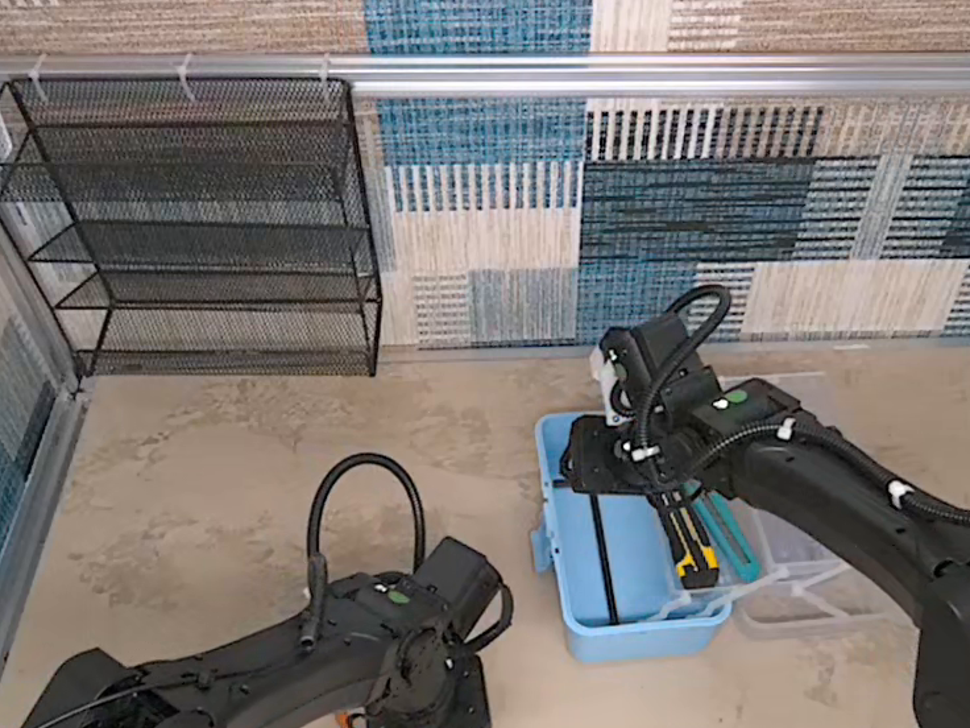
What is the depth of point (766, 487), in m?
0.670
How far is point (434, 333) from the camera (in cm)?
125.1
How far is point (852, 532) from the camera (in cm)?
61.5
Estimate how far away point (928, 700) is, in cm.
57.7
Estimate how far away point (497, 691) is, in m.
0.952
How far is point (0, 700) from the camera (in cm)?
96.3
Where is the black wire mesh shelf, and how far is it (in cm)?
(160, 226), 112.5 cm
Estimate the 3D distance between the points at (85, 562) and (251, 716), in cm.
60.4
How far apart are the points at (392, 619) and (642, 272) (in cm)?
67.3
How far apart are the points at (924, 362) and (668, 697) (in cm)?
59.1
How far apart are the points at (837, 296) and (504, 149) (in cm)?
45.7
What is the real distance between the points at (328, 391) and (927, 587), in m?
0.810
